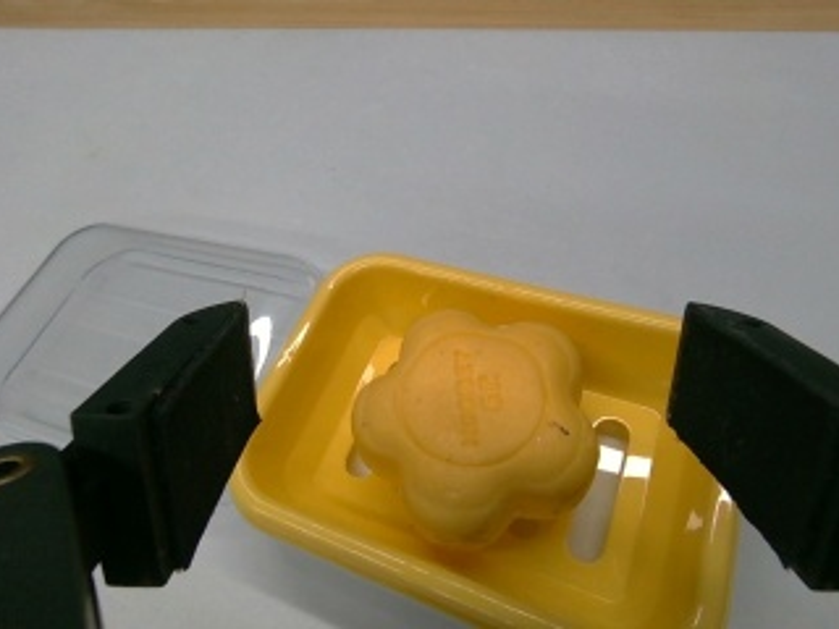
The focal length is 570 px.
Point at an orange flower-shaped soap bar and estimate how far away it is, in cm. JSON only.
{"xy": [475, 425], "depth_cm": 13.9}
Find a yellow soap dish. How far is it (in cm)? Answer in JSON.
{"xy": [662, 543], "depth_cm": 15.0}
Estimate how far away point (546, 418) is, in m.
0.138
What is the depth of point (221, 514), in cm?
18.7
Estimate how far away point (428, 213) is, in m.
0.247
